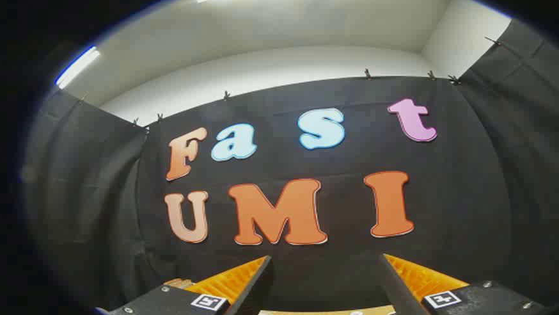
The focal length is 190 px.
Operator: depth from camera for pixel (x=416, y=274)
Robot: 7.4 cm
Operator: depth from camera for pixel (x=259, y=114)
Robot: 87.4 cm
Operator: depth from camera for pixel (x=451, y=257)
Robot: 46.0 cm
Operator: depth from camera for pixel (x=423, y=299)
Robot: 5.0 cm
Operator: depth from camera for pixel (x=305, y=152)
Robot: 75.6 cm
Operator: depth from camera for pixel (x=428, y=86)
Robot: 74.6 cm
